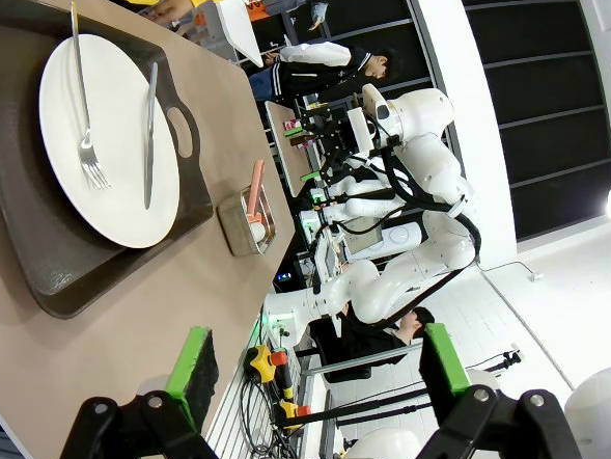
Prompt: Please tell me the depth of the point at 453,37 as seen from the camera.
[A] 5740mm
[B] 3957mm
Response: B

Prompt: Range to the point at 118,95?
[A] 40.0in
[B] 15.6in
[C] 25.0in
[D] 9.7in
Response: B

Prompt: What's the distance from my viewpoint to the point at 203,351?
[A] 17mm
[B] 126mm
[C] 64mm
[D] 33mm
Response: B

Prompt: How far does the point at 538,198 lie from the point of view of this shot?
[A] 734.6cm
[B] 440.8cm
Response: B

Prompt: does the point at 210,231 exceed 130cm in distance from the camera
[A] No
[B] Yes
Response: A

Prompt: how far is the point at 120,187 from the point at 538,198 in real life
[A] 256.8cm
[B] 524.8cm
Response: B

